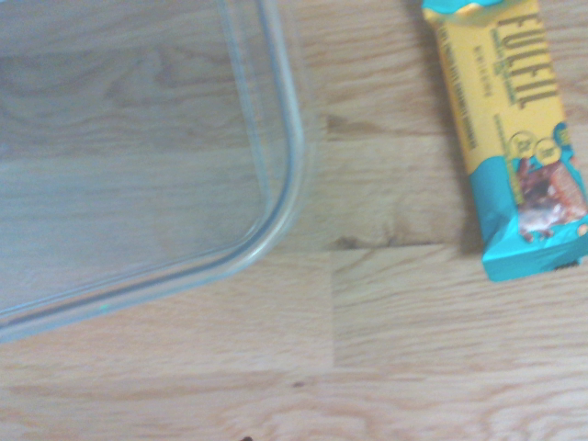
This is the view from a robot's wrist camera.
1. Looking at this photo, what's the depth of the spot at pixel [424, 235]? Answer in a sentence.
The photo places the spot at pixel [424, 235] at a depth of 26.2 cm.
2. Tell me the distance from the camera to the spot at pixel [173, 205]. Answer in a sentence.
Seen from the camera, the spot at pixel [173, 205] lies at a depth of 26.6 cm.
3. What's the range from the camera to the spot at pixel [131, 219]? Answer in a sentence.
Measured from the camera, the spot at pixel [131, 219] is 26.6 cm away.
